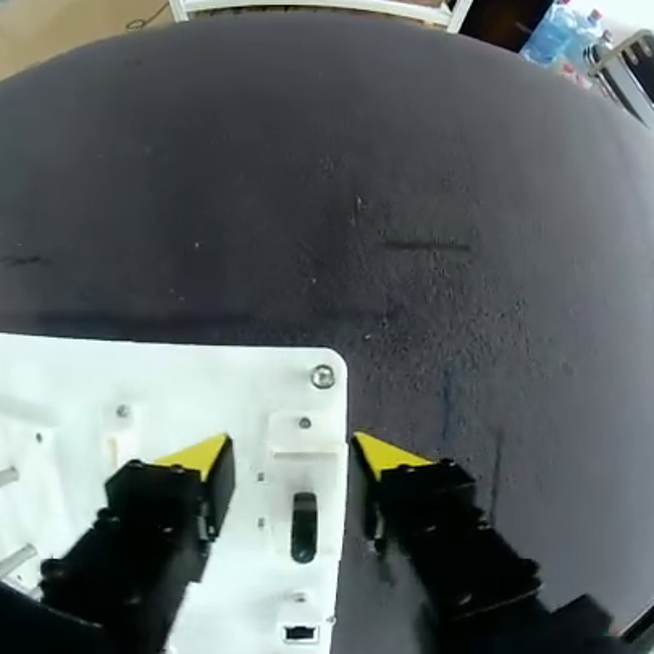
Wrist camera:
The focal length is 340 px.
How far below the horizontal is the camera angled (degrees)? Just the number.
83
